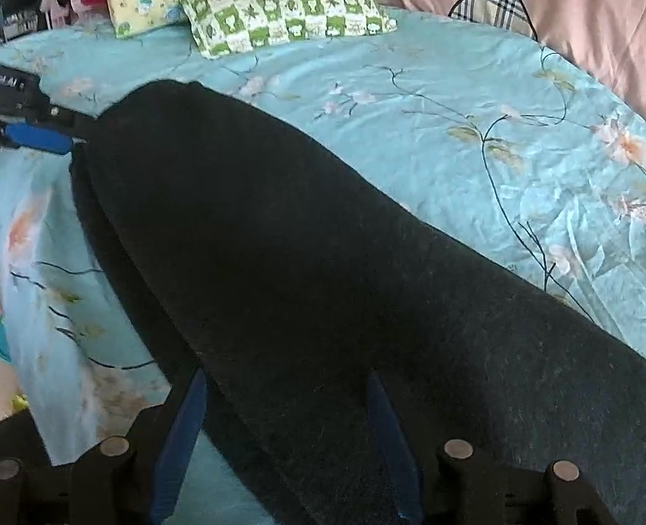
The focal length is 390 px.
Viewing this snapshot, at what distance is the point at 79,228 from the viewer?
215 mm

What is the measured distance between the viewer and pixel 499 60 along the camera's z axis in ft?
1.518

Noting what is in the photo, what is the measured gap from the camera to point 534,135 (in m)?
0.342

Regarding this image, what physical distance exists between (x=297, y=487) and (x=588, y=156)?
40.8cm

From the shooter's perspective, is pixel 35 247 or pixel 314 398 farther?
pixel 35 247

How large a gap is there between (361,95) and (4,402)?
121.9 centimetres

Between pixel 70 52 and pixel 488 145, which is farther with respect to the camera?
pixel 70 52

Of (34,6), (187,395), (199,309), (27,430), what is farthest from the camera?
(34,6)

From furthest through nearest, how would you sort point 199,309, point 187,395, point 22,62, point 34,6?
1. point 34,6
2. point 22,62
3. point 199,309
4. point 187,395

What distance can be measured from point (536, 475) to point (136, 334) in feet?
0.567

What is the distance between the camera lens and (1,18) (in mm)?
1439

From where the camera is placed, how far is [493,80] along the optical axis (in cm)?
43.2

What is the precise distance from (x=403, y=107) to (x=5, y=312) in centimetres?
38.8

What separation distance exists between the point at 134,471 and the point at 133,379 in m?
0.096

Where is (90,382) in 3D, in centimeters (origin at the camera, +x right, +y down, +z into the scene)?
(-10.1, 5.3, 14.1)

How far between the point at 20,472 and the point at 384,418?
0.094 m

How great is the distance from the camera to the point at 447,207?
0.252 m

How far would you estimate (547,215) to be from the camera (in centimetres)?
25.0

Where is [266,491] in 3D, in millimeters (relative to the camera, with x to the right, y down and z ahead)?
(-18, 80, 116)

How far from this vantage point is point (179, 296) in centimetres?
16.1

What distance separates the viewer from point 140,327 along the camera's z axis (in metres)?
0.168

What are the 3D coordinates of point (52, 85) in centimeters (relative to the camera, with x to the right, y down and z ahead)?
(-37.4, -25.7, 40.2)

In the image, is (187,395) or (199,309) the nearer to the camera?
(187,395)
